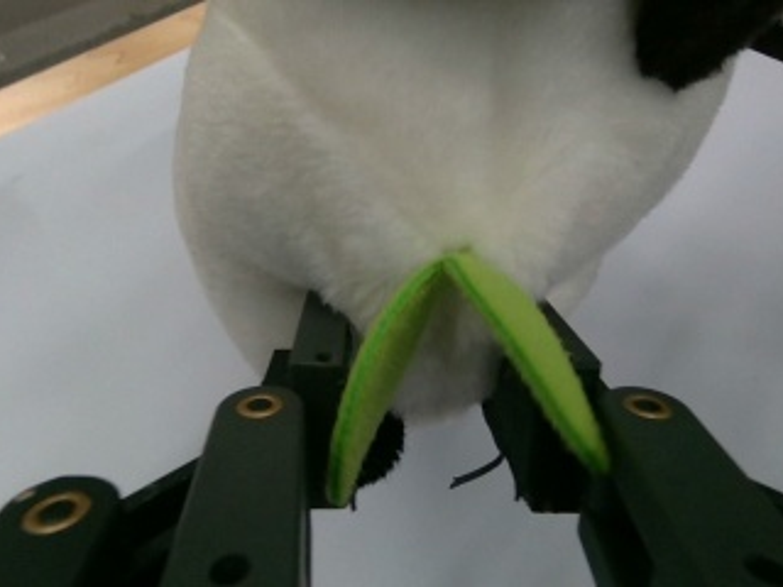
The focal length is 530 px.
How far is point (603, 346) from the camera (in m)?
0.250
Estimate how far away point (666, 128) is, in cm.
9.0
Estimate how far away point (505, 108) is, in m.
0.096
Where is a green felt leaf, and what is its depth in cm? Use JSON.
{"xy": [519, 326], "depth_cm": 7.4}
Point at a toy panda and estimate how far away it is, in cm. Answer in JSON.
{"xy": [412, 128], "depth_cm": 8.2}
